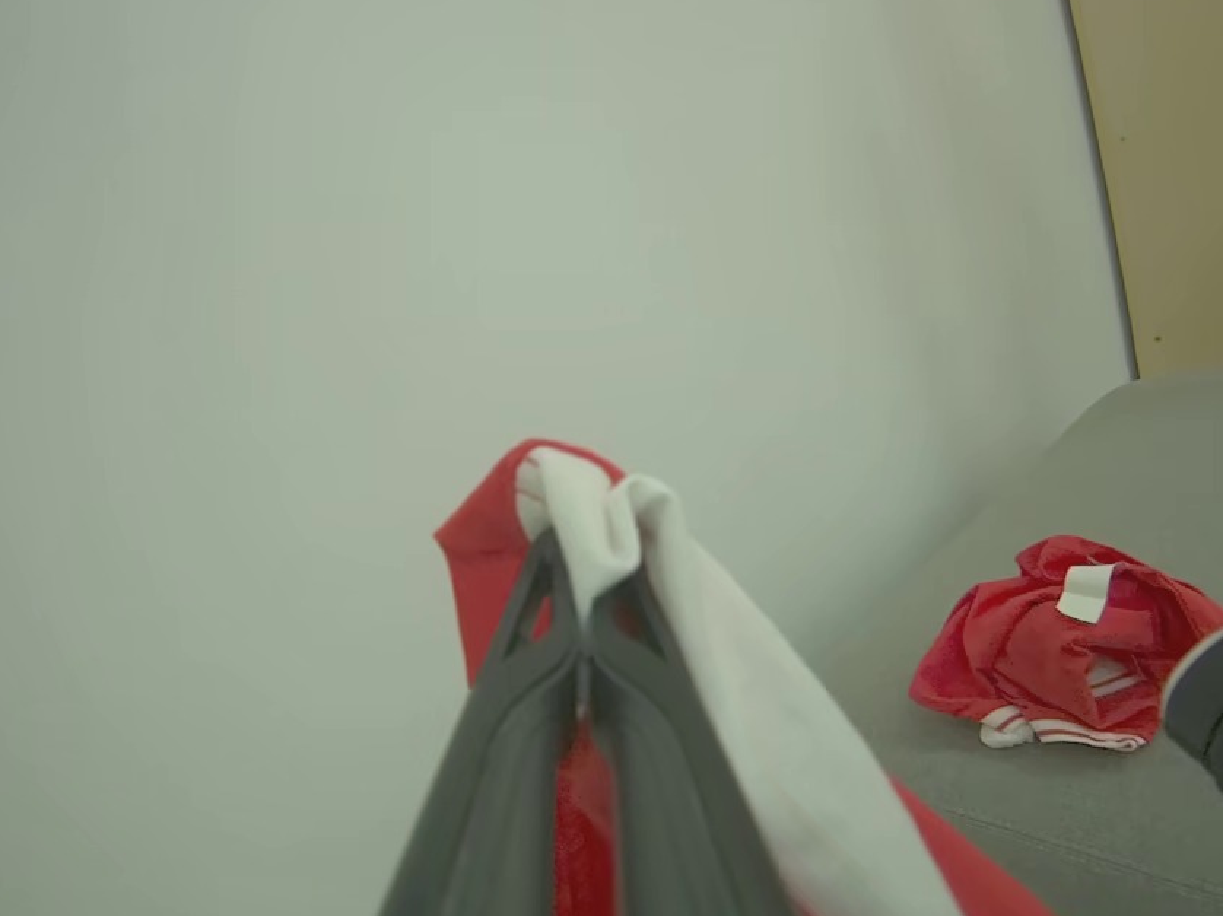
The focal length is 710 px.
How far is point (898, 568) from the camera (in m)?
1.15
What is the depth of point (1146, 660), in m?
0.47
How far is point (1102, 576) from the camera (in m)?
0.47
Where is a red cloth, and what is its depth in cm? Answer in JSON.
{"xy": [1017, 655], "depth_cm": 49.7}
